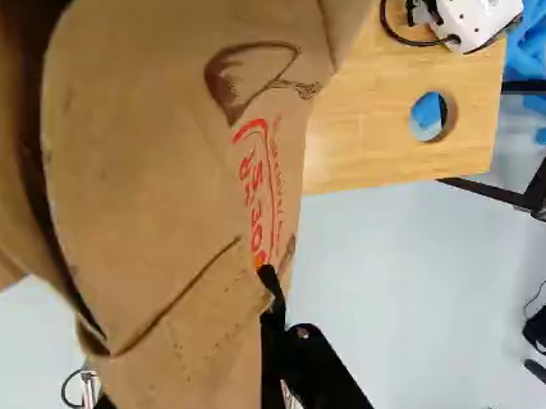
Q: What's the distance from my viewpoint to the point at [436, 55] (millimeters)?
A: 480
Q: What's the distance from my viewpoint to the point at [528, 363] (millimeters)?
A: 1807
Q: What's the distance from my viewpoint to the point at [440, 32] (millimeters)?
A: 448
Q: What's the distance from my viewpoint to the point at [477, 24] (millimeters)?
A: 420
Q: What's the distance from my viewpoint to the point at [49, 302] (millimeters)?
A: 1155
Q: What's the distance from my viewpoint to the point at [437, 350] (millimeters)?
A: 1660
